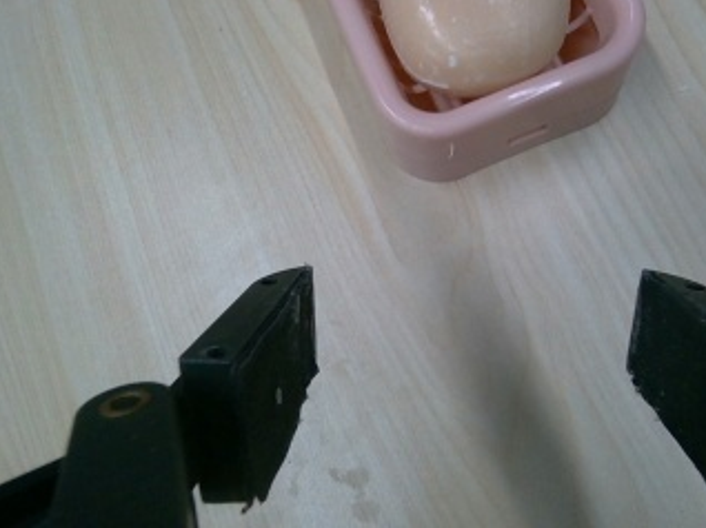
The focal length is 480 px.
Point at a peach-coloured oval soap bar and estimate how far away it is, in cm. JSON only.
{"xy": [473, 43], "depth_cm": 13.1}
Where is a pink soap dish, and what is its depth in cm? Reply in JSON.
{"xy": [447, 134], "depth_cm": 13.6}
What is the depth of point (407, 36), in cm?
13.7
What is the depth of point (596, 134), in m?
0.17
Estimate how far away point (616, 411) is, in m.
0.15
